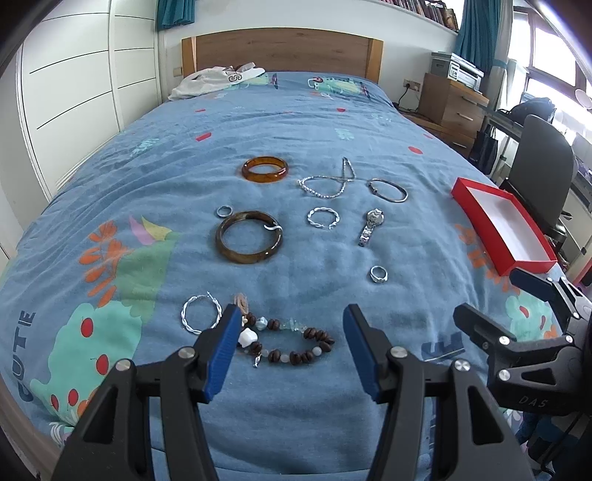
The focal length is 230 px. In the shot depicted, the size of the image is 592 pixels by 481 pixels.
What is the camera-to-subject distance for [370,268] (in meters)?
0.234

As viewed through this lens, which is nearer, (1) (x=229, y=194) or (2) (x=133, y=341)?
(2) (x=133, y=341)

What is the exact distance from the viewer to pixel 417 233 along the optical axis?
26.8 cm

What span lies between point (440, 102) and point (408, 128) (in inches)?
44.56

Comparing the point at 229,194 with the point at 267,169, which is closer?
the point at 229,194

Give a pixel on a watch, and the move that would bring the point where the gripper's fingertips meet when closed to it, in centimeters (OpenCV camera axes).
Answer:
(370, 228), offset (9.8, -6.1, 14.6)

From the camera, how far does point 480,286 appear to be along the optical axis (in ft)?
0.721

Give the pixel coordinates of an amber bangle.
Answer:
(265, 168)

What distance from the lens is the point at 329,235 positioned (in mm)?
265

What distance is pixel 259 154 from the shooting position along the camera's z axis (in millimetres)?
392

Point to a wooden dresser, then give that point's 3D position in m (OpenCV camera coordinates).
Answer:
(451,107), at (1.231, -1.100, 1.186)

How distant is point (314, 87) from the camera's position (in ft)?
3.603

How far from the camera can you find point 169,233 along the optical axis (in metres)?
0.255

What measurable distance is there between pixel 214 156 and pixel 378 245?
1.074 ft

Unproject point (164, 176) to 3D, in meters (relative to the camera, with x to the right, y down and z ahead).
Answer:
(-0.225, -0.127, 0.338)

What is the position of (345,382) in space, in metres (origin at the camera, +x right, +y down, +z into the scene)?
(0.042, 0.106, 0.156)

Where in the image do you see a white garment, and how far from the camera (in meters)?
(218, 79), 1.052 meters

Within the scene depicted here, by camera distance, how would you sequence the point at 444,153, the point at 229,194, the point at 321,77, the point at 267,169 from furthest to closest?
the point at 321,77
the point at 444,153
the point at 267,169
the point at 229,194

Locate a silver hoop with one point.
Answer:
(199, 315)

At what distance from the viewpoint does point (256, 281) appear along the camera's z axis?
0.729ft

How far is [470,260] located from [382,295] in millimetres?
164

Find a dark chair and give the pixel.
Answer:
[540,166]

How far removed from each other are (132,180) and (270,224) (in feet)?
0.984
